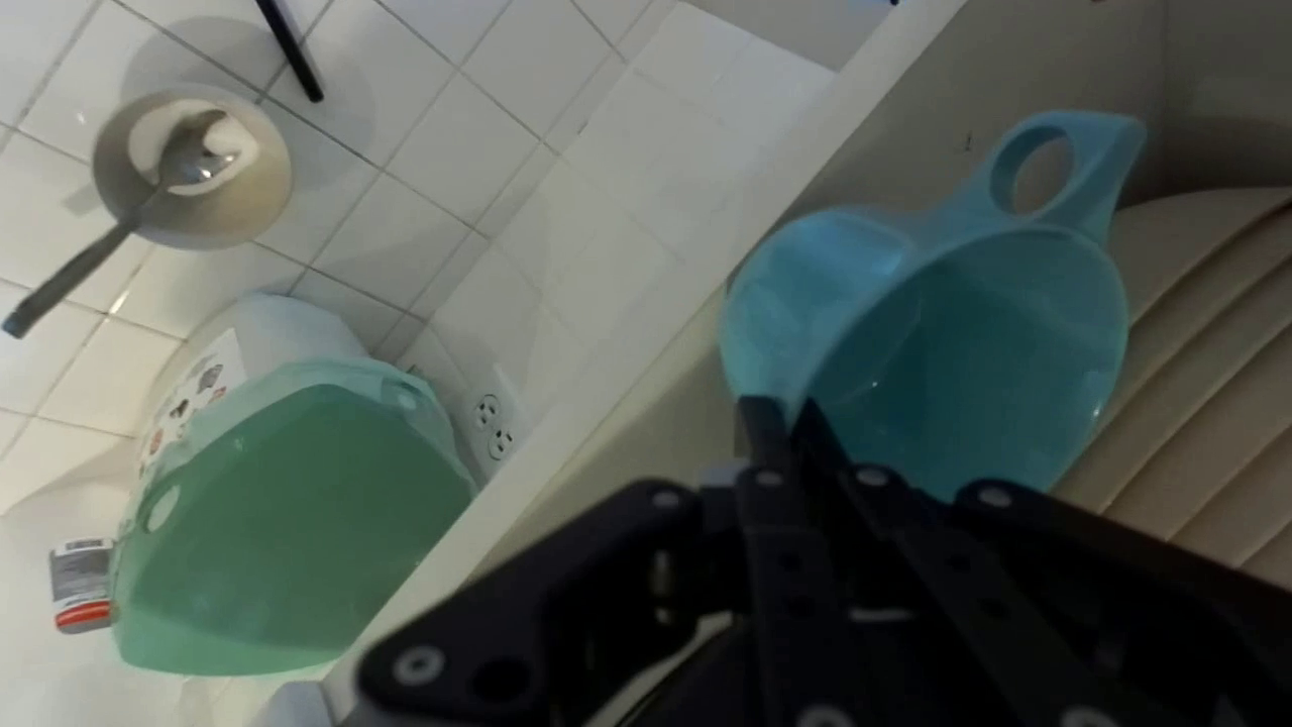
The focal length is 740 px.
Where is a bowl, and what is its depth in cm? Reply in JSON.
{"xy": [260, 198], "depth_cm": 57.9}
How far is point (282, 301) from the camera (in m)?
0.677
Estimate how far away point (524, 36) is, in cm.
67.0
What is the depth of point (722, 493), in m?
0.131
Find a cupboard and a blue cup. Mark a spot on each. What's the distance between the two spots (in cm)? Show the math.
Cupboard: pixel (907, 111), depth ≈ 21.6 cm
Blue cup: pixel (948, 343), depth ≈ 21.9 cm
Difference in the image plane ≈ 6.9 cm
Depth difference = 21.9 − 21.6 = 0.3 cm
Straight-line distance = √(difference in the image plane² + depth difference²) = √(6.9² + 0.3²) = 6.9 cm
